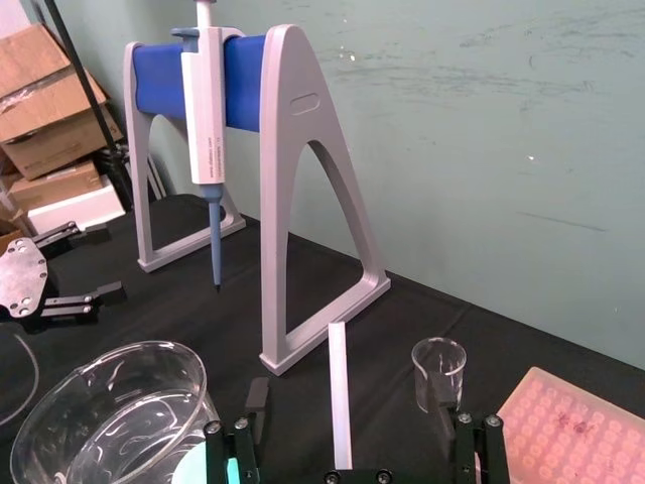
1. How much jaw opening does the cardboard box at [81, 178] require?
10.4 centimeters.
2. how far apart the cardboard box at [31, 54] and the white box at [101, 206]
55.9 centimeters.
